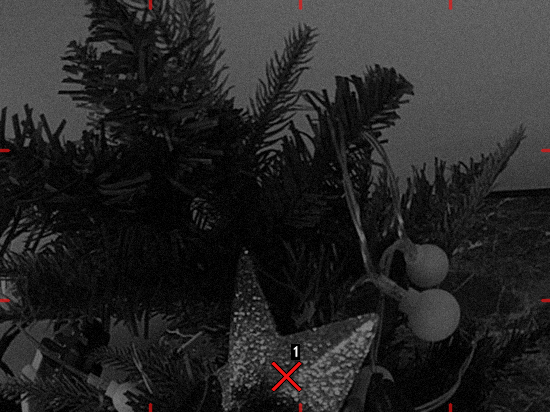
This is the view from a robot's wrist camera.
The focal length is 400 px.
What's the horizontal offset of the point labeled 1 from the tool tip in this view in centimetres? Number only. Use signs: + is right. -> -0.2
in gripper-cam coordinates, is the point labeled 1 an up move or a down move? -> up
